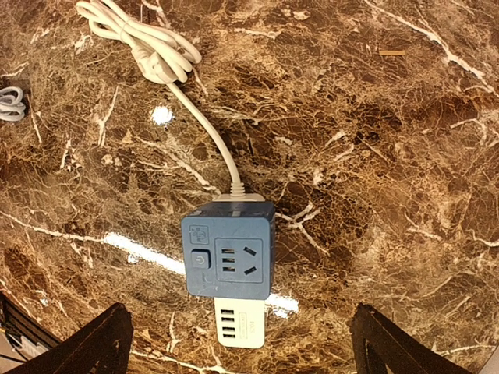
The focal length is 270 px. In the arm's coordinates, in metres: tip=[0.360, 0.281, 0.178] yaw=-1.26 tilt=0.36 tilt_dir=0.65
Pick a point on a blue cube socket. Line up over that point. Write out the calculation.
Blue cube socket: pixel (228, 235)
Spot straight below the gripper: (257, 256)
Gap right in the picture ≈ -0.019 m
Gap up in the picture ≈ 0.013 m
Picture right, in the arm's axes = (cos(yaw), sin(yaw)) = (cos(-1.26), sin(-1.26)) = (0.306, -0.952)
Picture up, in the arm's axes = (-sin(yaw), cos(yaw)) = (0.952, 0.306)
Move = gap right * picture right + gap up * picture up = -0.019 * (0.306, -0.952) + 0.013 * (0.952, 0.306) = (0.007, 0.022) m
Target = tip + move = (0.360, 0.281) + (0.007, 0.022) = (0.367, 0.303) m
Length of the move = sqrt(0.007^2 + 0.022^2) = 0.023 m
Lined up to begin with (within 0.02 m)? 0.023 >= 0.02, so no
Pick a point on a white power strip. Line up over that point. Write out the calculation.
White power strip: pixel (239, 317)
Spot straight below the gripper: (257, 256)
Gap right in the picture ≈ -0.021 m
Gap up in the picture ≈ -0.091 m
Picture right, in the arm's axes = (cos(yaw), sin(yaw)) = (cos(-1.26), sin(-1.26)) = (0.306, -0.952)
Picture up, in the arm's axes = (-sin(yaw), cos(yaw)) = (0.952, 0.306)
Move = gap right * picture right + gap up * picture up = -0.021 * (0.306, -0.952) + (-0.091) * (0.952, 0.306) = (-0.093, -0.008) m
Target = tip + move = (0.360, 0.281) + (-0.093, -0.008) = (0.267, 0.273) m
Length of the move = sqrt((-0.093)^2 + (-0.008)^2) = 0.093 m
Lined up to begin with (within 0.02 m)? 0.093 >= 0.02, so no
